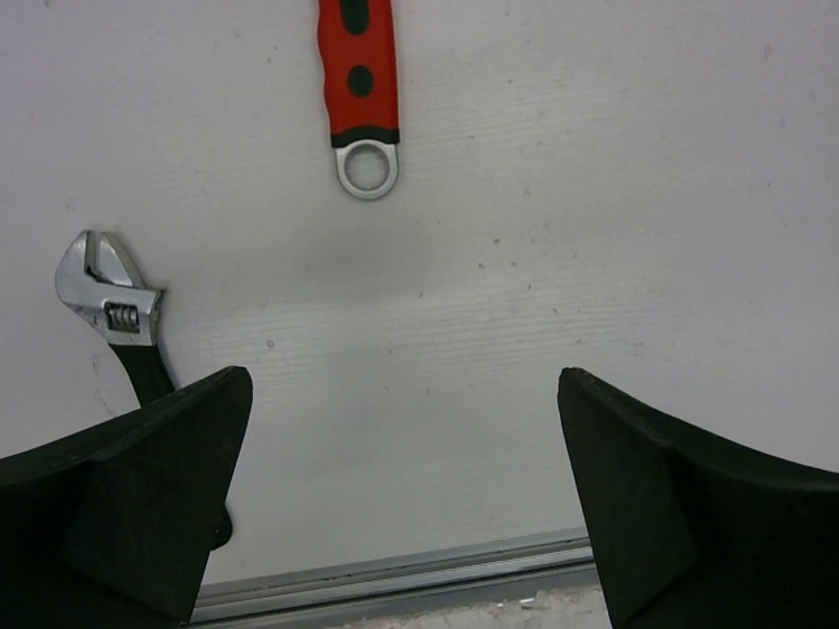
[request] Which vertical rule-of-thirds line is the black handle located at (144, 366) farther from: right or left?
[reply] Right
[request] Is the black handle closer to the image's right edge than to its left edge?
[reply] No
